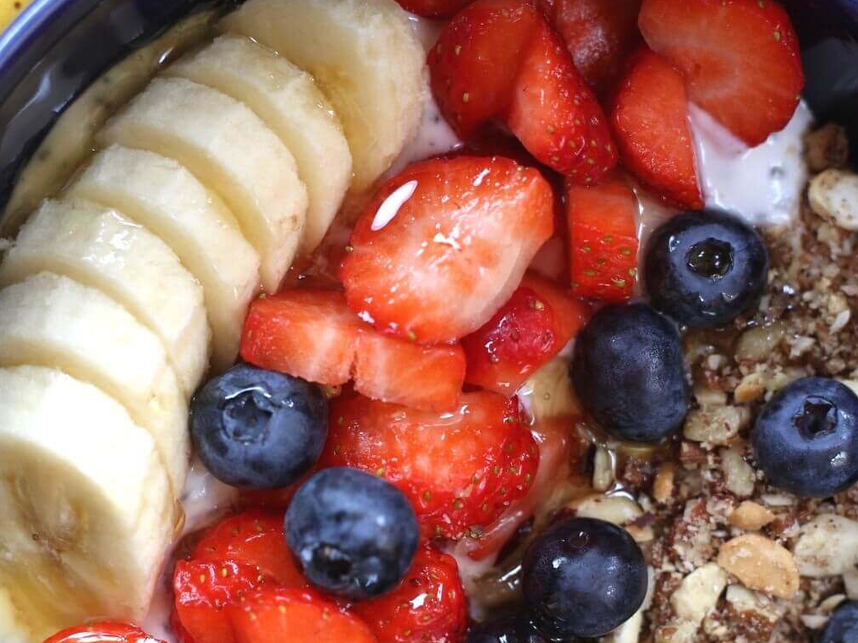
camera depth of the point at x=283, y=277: 0.235 metres
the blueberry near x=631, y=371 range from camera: 0.227 metres
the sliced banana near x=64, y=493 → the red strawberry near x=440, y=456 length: 0.045 metres
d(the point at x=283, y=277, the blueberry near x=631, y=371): 0.044 metres
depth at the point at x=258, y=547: 0.229 metres
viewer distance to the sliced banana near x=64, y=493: 0.222 metres
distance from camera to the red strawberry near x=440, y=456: 0.231 metres
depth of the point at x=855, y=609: 0.232 metres
